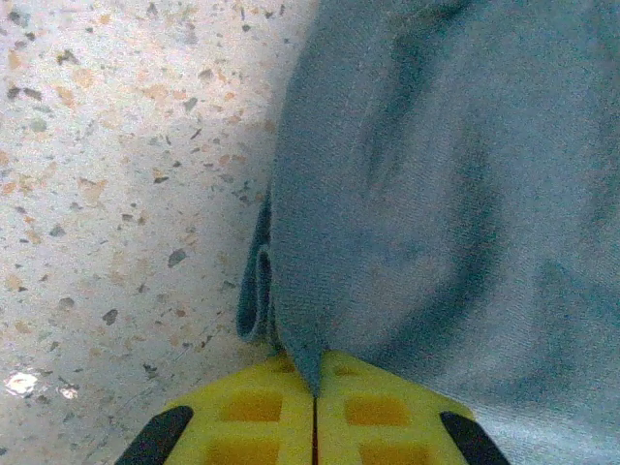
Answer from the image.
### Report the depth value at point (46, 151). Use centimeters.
Around 7.3 centimeters.

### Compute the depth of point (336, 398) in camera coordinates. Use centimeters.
6.8 centimeters or so.

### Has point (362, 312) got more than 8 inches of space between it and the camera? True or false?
False

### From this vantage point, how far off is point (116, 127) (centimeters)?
Close to 7.6 centimeters.

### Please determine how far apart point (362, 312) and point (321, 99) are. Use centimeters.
Around 5.1 centimeters, point to point.

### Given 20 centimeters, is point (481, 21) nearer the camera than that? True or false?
True

